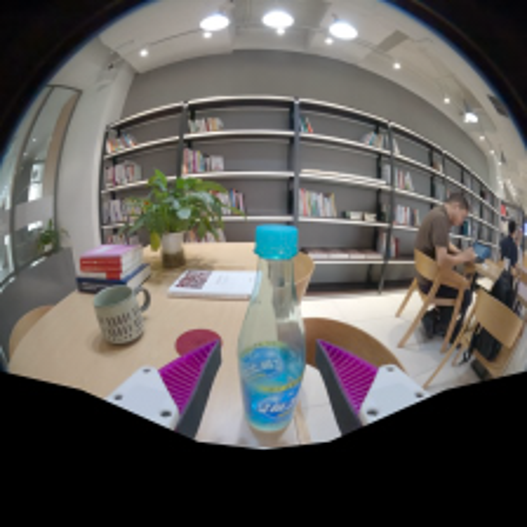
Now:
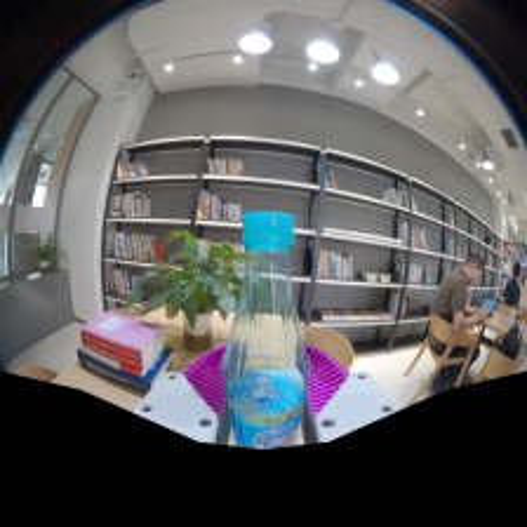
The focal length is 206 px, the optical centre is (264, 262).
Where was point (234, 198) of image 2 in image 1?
[215, 151]
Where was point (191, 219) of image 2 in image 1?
[177, 175]
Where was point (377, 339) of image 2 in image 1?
[369, 281]
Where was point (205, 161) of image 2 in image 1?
[186, 123]
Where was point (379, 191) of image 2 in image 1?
[360, 136]
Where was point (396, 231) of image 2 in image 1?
[380, 173]
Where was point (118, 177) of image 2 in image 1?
[108, 152]
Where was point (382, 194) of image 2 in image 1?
[362, 138]
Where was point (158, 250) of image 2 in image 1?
hidden
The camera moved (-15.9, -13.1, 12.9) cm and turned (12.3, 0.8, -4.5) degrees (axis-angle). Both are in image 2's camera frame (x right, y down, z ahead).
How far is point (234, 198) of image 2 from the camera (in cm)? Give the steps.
Same point in image 1: (215, 151)
Lens distortion: too large to triangulate
Depth ≈ 197.3 cm
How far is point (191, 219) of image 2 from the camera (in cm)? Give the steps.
Same point in image 1: (177, 175)
Lens distortion: too large to triangulate
Depth ≈ 168.8 cm
